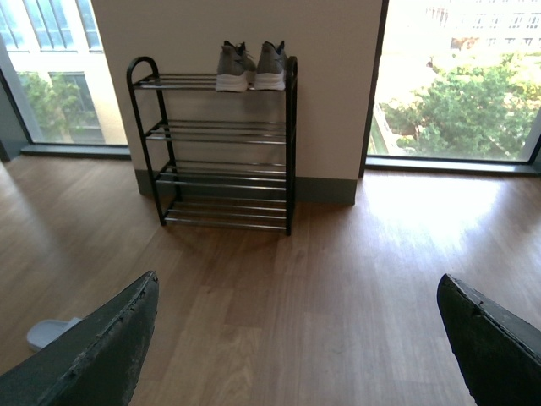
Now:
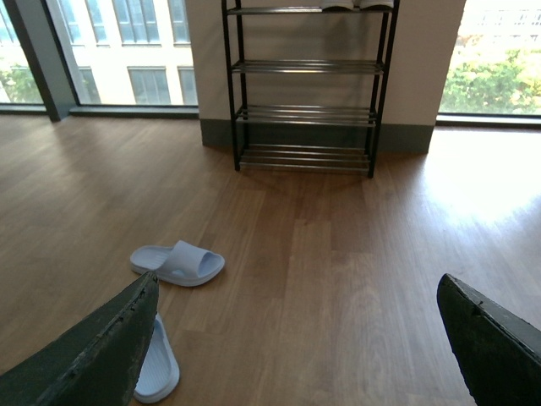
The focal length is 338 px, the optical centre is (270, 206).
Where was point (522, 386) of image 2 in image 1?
on the gripper
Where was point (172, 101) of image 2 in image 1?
hidden
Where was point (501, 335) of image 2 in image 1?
on the gripper
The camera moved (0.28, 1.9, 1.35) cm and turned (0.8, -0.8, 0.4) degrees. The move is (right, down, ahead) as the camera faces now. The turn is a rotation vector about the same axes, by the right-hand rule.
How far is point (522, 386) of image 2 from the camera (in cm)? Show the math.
Match in image 1: it moves with the camera, so can't triangulate
Estimated depth ~ 7.0 cm
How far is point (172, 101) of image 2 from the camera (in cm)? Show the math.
Match in image 1: hidden, so can't triangulate
Estimated depth ~ 180.9 cm
